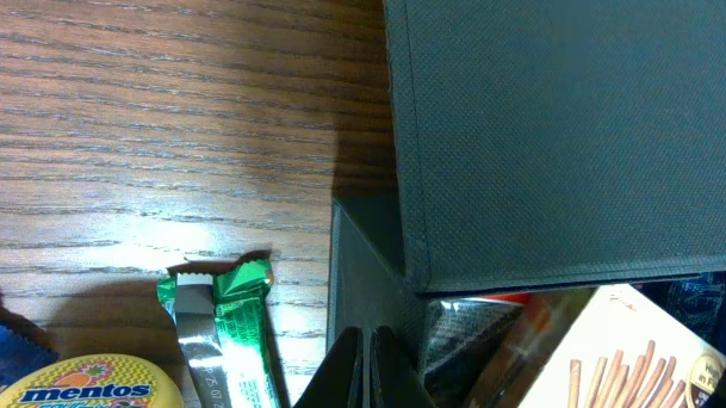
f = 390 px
> Need depth of the point at <526, 285> from the camera.
A: 12.5 centimeters
B: 8.0 centimeters
B
> Give me the difference in range between the point at <213, 172> and the point at <643, 222>, the first being farther.
A: 4.8 centimeters
B: 8.3 centimeters
A
> Guess how far the point at <289, 270> is from the lens.
A: 15.4 centimeters
B: 23.7 centimeters
A
> What is the distance between the camera and the point at <609, 335>?
A: 12.1 centimeters
B: 6.7 centimeters
A
